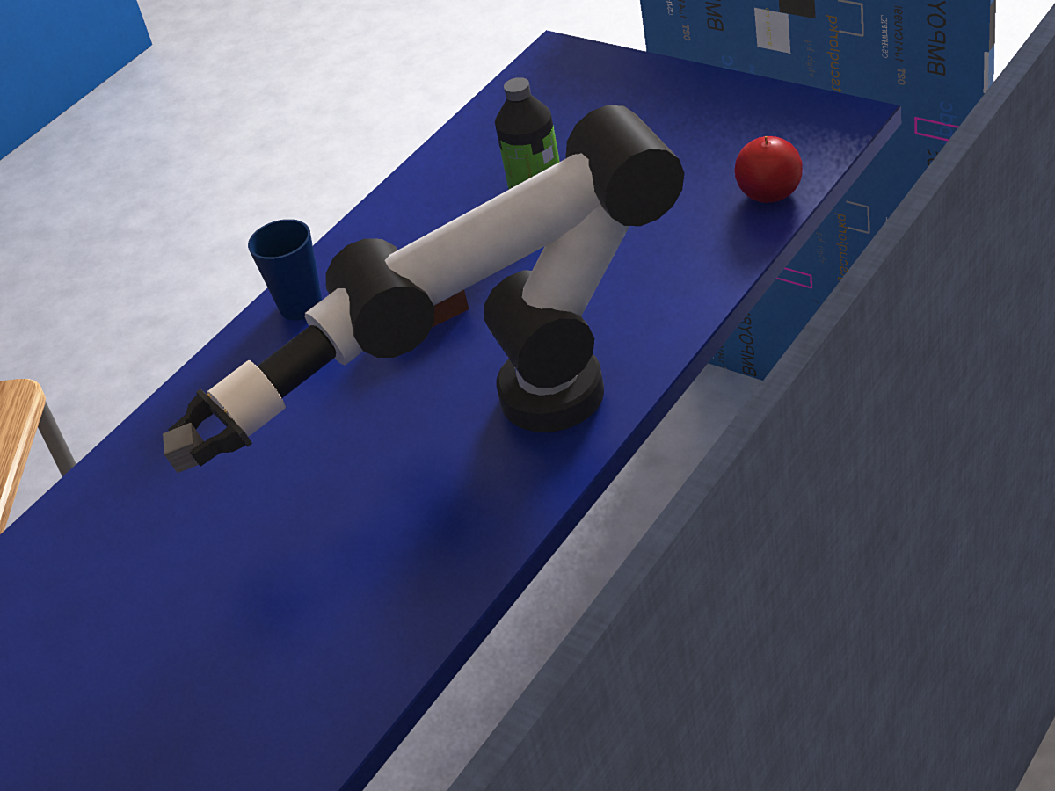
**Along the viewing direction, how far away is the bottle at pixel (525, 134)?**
6.5 feet.

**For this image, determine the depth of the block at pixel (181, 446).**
5.3 feet.

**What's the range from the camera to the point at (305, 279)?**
6.3 feet.

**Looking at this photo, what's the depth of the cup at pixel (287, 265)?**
6.2 feet.

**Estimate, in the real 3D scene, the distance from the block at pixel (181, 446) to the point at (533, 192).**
1.4 feet.

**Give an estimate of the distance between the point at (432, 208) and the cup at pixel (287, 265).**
0.8 feet.

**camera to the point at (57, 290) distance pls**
11.5 feet.

